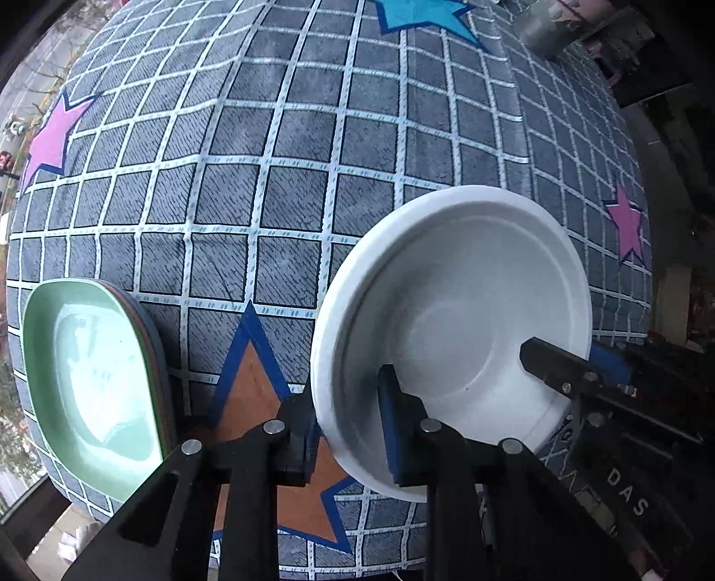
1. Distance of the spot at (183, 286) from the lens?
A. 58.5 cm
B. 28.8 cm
B
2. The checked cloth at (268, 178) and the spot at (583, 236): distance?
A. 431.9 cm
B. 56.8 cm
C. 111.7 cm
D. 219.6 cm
B
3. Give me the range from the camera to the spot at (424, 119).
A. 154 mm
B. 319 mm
B
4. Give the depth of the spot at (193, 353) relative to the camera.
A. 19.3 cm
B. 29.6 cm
B
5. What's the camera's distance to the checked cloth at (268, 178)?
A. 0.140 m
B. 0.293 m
B
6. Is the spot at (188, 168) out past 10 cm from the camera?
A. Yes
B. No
A
